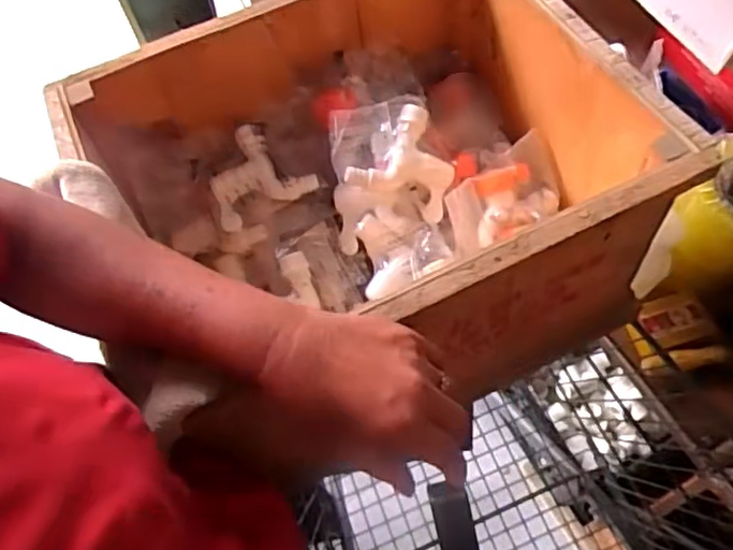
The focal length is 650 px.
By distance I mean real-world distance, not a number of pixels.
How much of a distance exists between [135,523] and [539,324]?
0.40m

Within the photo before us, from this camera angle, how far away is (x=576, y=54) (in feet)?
1.75

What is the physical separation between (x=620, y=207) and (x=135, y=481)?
0.34m

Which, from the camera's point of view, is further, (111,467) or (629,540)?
(629,540)

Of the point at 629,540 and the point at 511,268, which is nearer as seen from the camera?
the point at 511,268

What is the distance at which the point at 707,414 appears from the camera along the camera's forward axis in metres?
0.85

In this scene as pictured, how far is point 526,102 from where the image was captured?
0.67 meters

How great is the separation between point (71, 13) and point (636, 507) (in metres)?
1.68

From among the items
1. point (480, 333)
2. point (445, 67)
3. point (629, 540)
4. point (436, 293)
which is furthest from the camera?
point (629, 540)

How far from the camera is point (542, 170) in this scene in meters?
0.65

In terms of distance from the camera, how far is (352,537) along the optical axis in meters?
0.90

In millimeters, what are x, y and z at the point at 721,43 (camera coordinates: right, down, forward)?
(242, -158, 446)

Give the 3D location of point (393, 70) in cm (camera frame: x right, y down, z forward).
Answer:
(2.8, -21.5, 68.8)

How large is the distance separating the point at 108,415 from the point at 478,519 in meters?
0.71

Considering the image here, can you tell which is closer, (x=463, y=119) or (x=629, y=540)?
(x=463, y=119)

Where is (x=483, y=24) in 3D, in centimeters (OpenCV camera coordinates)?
(11.8, -25.3, 66.0)

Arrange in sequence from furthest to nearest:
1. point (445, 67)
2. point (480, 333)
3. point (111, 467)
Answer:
point (445, 67), point (480, 333), point (111, 467)

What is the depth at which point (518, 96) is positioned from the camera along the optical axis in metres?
0.67

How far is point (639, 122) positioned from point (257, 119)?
0.36m

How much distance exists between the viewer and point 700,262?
2.747ft

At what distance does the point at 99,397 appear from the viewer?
333 millimetres

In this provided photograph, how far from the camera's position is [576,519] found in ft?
3.06

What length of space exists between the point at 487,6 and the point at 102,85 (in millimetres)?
370
